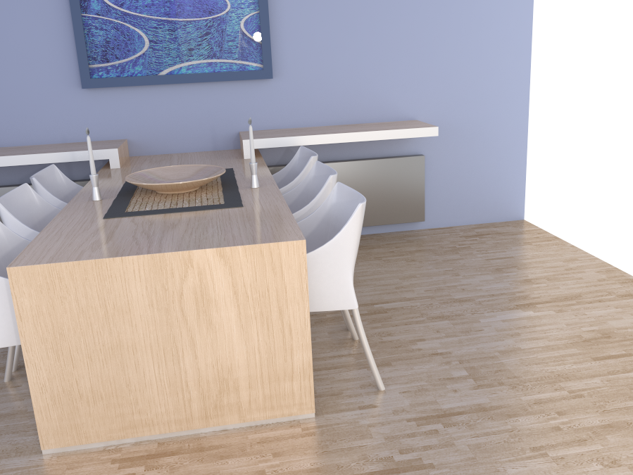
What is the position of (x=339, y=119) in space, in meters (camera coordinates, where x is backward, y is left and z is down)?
(-4.47, -0.16, -0.85)

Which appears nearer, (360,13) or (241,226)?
(241,226)

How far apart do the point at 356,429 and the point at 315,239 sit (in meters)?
0.89

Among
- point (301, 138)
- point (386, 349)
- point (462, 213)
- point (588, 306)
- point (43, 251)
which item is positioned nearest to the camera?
point (43, 251)

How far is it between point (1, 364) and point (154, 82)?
2036 millimetres

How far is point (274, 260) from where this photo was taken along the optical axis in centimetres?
222

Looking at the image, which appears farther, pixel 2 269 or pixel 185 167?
pixel 185 167

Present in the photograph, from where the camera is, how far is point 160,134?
430 cm

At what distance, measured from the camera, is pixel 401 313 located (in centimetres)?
332

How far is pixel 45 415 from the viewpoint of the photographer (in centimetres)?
224

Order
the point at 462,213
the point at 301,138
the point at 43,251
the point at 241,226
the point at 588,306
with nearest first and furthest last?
1. the point at 43,251
2. the point at 241,226
3. the point at 588,306
4. the point at 301,138
5. the point at 462,213

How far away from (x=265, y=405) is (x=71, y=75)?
2810 mm

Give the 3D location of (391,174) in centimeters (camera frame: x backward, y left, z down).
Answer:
(-457, -55, -46)

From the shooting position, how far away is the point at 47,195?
3.30 meters

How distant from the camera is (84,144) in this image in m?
4.09

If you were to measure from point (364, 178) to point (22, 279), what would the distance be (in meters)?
2.84

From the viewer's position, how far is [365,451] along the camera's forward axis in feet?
7.24

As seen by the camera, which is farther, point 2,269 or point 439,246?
point 439,246

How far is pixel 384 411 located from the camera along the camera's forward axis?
2.44 m

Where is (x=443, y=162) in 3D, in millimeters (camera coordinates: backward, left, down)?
(-4690, -956, -568)

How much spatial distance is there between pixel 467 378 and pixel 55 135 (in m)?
3.12

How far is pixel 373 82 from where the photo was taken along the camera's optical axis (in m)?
4.44

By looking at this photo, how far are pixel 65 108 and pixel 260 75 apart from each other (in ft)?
4.31
